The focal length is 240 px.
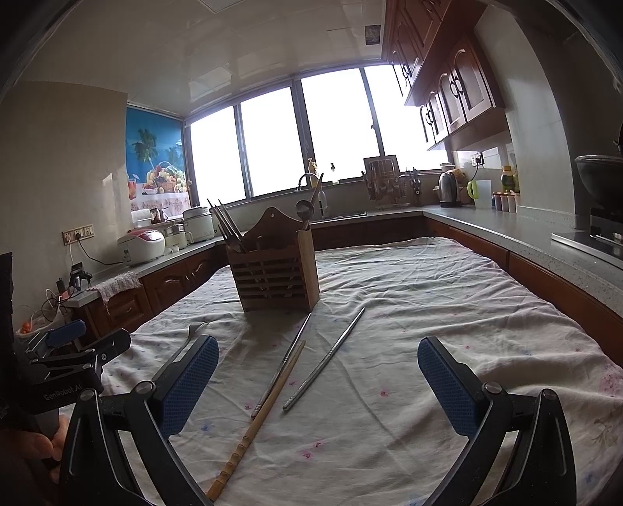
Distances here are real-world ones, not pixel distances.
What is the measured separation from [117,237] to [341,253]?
5.234 feet

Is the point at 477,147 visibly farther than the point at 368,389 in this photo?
Yes

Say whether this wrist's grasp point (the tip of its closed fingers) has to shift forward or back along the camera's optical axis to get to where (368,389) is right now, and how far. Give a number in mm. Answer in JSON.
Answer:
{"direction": "forward", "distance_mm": 79}

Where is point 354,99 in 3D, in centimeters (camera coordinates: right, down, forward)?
(35.6, -157.8, 183.1)

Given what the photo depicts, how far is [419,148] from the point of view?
6.013ft

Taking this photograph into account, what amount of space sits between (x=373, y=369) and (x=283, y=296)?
224 millimetres

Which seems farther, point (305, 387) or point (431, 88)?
point (431, 88)

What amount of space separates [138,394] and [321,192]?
187.8cm

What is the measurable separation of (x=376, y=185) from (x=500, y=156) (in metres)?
0.938

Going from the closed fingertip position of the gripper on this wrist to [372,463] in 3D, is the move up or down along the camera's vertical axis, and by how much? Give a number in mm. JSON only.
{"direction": "down", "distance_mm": 106}

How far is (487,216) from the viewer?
31.13 inches

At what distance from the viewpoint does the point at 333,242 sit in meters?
1.472

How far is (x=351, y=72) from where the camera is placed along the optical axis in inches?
68.66

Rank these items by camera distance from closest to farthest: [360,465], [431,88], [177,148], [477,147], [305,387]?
[360,465] < [305,387] < [431,88] < [477,147] < [177,148]

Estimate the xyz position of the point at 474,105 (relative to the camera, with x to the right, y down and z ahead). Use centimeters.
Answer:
(75.3, -77.4, 76.1)

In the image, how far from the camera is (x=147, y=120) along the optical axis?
155.9cm

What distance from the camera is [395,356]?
0.248 metres

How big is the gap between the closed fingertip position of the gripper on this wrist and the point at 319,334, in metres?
0.207

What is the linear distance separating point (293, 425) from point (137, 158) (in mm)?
2331

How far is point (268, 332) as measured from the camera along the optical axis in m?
0.354

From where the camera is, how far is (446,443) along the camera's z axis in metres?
0.122

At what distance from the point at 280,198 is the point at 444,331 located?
1954 mm

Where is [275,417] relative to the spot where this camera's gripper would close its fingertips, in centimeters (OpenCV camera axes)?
(-3.9, 10.4, 6.0)

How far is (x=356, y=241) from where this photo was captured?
1.441 metres

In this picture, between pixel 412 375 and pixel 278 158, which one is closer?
pixel 412 375

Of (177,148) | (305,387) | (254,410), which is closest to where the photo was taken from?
(254,410)

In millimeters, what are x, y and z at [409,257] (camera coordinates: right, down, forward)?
(247, -27, 610)
